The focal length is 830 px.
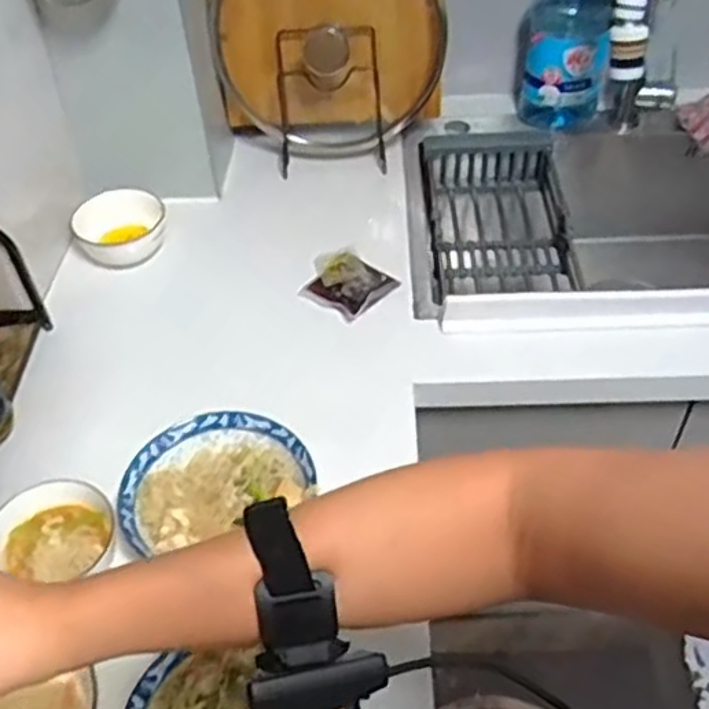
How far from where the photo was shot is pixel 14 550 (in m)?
0.747

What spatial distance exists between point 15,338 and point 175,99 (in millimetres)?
357

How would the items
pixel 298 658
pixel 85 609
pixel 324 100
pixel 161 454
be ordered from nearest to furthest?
pixel 85 609 → pixel 298 658 → pixel 161 454 → pixel 324 100

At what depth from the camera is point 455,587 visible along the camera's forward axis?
1.254ft

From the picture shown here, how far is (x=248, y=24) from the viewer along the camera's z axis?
3.559 ft

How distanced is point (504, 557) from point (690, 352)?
0.682 metres

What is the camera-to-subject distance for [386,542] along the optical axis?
383 mm

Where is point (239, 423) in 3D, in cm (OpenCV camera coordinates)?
(-11.3, 6.9, 81.7)

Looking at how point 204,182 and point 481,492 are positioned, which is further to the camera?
point 204,182

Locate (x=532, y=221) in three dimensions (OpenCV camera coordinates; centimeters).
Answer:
(27.4, -20.3, 127.7)

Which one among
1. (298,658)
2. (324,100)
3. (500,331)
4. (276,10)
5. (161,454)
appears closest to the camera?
(298,658)

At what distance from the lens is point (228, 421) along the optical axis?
81.8 cm

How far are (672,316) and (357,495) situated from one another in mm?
661

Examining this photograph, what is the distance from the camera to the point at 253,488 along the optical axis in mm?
762

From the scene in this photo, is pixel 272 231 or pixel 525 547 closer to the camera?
pixel 525 547

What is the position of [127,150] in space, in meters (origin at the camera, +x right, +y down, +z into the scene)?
(-0.306, -0.274, 1.126)

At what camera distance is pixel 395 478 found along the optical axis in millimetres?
394

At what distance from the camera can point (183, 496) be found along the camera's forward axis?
76.4cm

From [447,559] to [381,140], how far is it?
0.874 m

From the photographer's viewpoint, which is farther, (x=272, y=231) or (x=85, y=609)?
(x=272, y=231)

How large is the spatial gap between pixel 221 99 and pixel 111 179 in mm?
191

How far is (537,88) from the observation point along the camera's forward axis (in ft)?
3.905

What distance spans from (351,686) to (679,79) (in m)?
1.115
